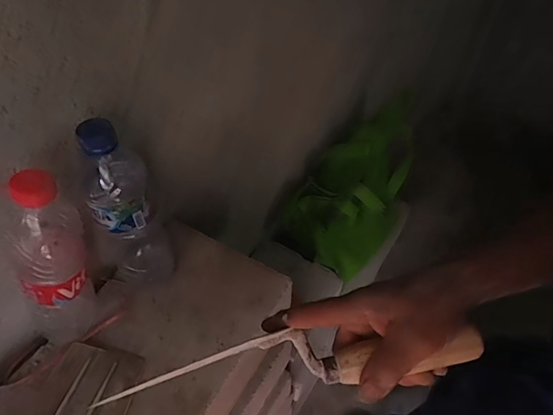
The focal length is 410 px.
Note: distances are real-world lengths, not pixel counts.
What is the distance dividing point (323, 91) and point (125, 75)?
1027mm

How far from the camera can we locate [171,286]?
1.656ft

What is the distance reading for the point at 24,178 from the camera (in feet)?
1.031

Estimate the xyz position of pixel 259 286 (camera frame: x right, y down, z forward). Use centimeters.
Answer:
(-2.1, 9.9, 51.5)

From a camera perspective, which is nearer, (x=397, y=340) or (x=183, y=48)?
(x=397, y=340)

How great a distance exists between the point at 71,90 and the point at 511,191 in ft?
7.019

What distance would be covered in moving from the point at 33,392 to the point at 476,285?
437 millimetres

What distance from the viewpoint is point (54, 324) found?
1.501 ft

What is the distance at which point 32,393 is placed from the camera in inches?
16.39

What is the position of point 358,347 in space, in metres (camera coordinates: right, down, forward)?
(0.066, 0.113, 0.331)

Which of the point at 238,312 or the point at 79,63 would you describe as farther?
the point at 238,312

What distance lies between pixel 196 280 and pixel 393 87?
145.0 centimetres

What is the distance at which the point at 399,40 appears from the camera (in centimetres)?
141.2

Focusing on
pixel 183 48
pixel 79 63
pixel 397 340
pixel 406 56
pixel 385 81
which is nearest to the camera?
pixel 397 340

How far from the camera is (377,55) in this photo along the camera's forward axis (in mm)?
1510

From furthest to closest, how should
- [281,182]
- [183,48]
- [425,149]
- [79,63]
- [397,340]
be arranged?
[425,149] → [281,182] → [183,48] → [79,63] → [397,340]

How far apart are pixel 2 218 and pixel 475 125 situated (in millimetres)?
1930

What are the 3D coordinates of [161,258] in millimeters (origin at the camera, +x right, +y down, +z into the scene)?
(-144, 64, 514)

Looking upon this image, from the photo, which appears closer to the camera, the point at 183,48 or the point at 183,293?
the point at 183,293

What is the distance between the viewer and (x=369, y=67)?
60.97 inches

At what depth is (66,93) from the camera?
1.213 ft

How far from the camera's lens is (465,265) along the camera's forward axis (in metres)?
0.339

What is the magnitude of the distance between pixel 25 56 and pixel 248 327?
0.345 metres
